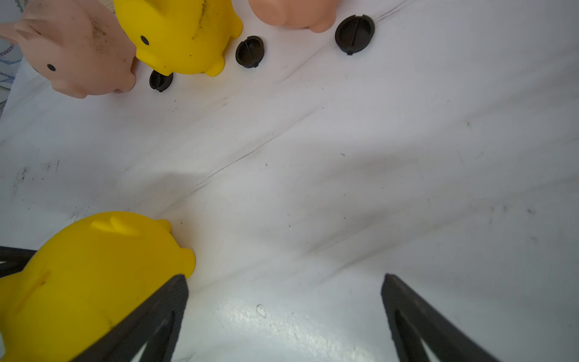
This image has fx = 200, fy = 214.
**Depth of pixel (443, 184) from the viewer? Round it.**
Approximately 6in

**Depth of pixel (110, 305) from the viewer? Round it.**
Approximately 5in

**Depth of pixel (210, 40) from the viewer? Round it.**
Approximately 8in

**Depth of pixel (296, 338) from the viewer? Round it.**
Approximately 6in

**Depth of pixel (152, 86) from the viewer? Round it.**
Approximately 11in

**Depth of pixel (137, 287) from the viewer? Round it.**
Approximately 6in

